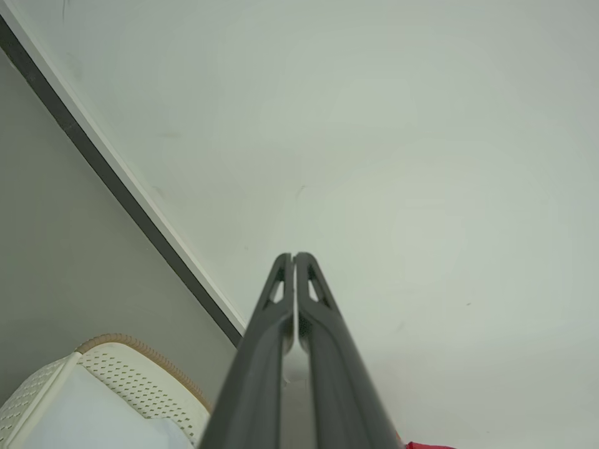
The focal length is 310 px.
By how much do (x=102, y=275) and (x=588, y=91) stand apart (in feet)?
2.893

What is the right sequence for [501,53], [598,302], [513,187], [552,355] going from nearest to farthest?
[501,53]
[513,187]
[598,302]
[552,355]

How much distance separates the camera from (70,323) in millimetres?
464

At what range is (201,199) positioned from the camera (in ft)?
2.078

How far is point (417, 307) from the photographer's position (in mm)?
711

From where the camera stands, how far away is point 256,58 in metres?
0.503

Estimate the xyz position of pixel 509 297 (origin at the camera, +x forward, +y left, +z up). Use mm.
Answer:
(673, -465, -162)

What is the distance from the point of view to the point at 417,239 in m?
0.629

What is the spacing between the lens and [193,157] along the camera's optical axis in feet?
1.943

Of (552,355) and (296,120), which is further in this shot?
(552,355)

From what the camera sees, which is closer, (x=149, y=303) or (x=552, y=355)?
(x=149, y=303)

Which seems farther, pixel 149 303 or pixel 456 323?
pixel 456 323

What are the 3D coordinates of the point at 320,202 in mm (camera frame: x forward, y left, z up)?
(611, -42, 44)

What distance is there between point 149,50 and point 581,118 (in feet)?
2.371

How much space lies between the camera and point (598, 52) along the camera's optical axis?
45.1cm

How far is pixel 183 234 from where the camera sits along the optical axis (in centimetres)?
68.2

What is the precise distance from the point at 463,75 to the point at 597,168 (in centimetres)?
29.7

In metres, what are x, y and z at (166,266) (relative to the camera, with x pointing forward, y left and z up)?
(0.707, 0.316, -0.100)

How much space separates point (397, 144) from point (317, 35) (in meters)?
0.221

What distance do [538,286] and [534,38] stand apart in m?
0.483

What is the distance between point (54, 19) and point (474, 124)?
737 millimetres

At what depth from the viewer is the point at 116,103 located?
0.555 m

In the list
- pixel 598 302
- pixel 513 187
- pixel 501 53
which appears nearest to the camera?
pixel 501 53
